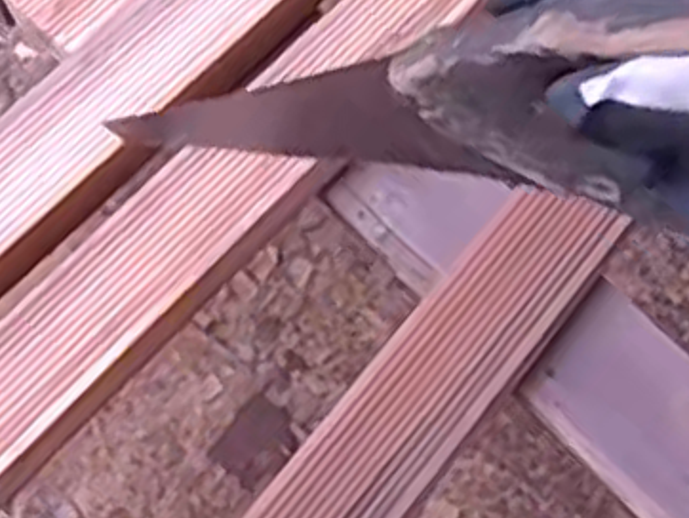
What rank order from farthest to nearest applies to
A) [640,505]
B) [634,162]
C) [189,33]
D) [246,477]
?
1. [246,477]
2. [189,33]
3. [640,505]
4. [634,162]

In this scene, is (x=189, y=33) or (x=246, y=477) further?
(x=246, y=477)

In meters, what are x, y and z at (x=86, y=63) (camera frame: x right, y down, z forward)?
(-0.161, -0.122, 0.752)

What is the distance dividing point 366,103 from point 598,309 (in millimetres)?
300

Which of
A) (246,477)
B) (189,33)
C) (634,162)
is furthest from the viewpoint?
(246,477)

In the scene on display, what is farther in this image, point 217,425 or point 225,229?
point 217,425

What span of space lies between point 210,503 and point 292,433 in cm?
13.1

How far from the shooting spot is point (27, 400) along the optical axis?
72.3 cm

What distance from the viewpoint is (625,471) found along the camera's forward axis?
702mm

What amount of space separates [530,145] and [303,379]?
1155mm

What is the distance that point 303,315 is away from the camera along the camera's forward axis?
5.236ft

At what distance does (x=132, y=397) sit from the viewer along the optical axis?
1.556 m

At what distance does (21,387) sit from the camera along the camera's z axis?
28.52 inches

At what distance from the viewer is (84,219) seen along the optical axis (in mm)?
720

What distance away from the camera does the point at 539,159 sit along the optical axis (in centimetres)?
41.4

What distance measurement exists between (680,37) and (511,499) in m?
1.232

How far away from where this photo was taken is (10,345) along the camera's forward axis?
72.5 cm

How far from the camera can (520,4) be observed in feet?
1.218

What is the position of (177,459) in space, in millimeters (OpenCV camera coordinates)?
(-209, 252, 1534)

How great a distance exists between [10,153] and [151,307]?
0.132 metres

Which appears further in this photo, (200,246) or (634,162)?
(200,246)

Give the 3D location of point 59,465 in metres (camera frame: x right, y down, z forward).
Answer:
(-0.351, 0.255, 1.515)

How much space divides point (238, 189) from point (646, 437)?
28.1 cm
